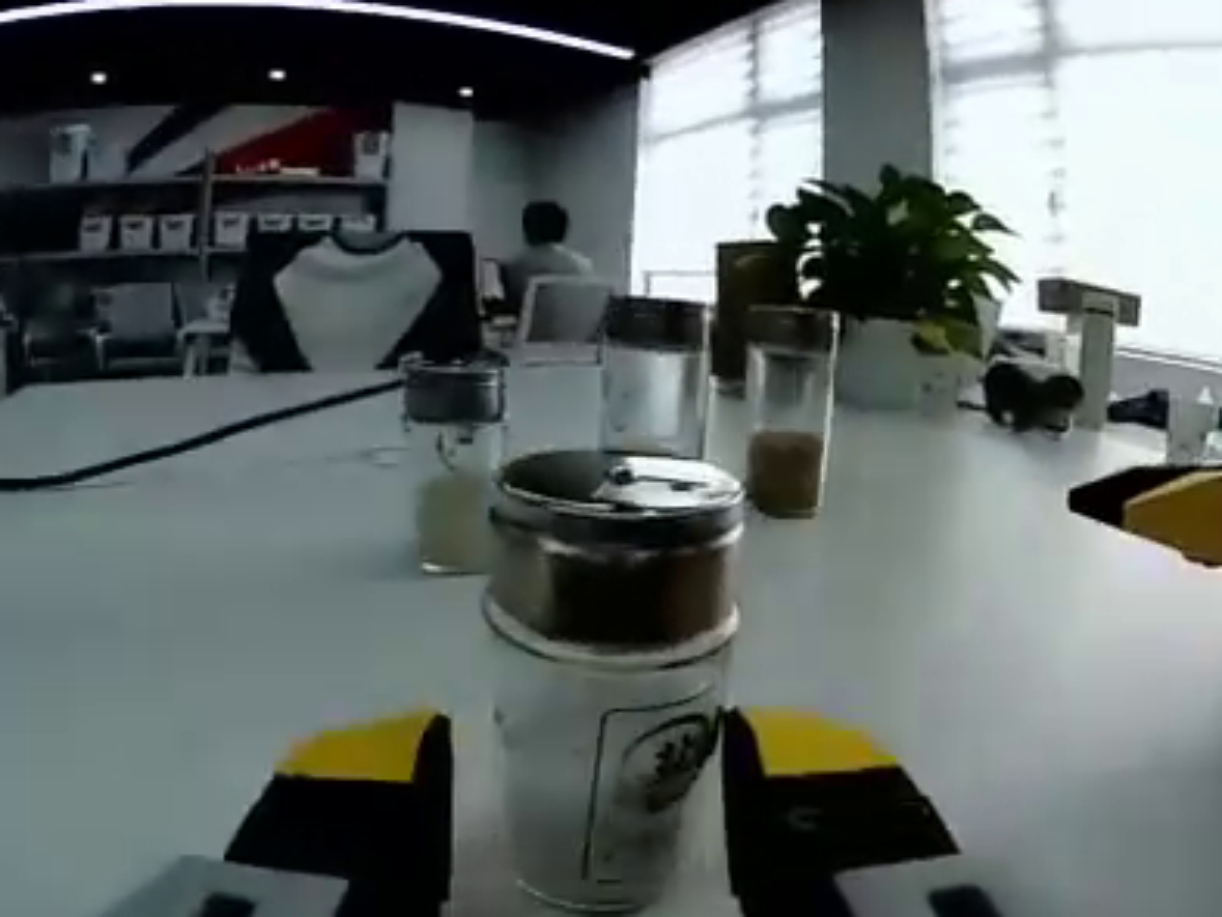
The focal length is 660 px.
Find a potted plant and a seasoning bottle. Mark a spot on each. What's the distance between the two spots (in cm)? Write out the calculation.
Potted plant: pixel (900, 259), depth: about 86.6 cm
Seasoning bottle: pixel (791, 362), depth: about 36.7 cm
Difference in the image plane: about 39.4 cm
Depth difference = 86.6 - 36.7 = 49.9 cm
Distance = sqrt(difference in the image plane^2 + depth difference^2) = sqrt(39.4^2 + 49.9^2) = 63.6 cm
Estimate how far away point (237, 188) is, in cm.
418.3
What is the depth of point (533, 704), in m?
0.104
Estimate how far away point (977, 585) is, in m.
0.282
